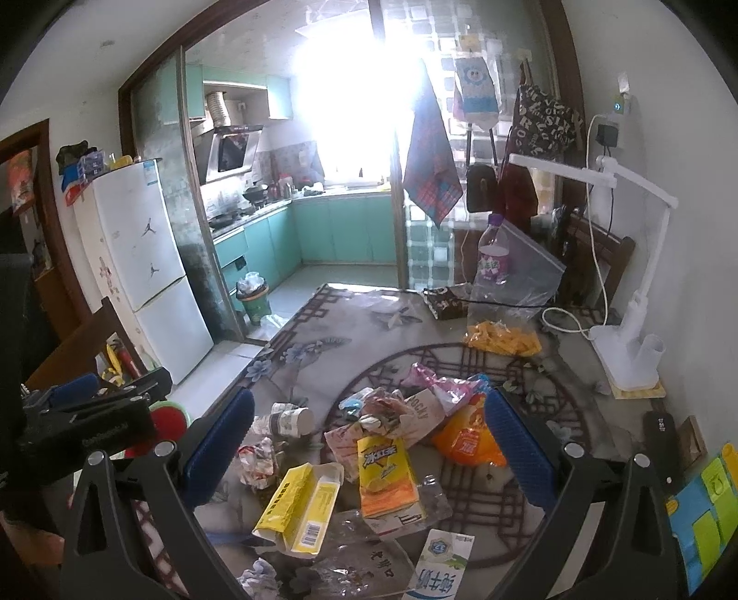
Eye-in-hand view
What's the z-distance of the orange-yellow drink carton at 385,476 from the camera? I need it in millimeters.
~262 mm.

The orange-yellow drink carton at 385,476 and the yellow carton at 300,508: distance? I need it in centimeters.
~10.8 cm.

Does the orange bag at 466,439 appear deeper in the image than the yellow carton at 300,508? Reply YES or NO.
YES.

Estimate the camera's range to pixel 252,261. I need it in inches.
~90.9 in.

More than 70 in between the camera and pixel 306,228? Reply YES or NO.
YES.

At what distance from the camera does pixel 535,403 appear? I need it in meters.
~0.405 m.

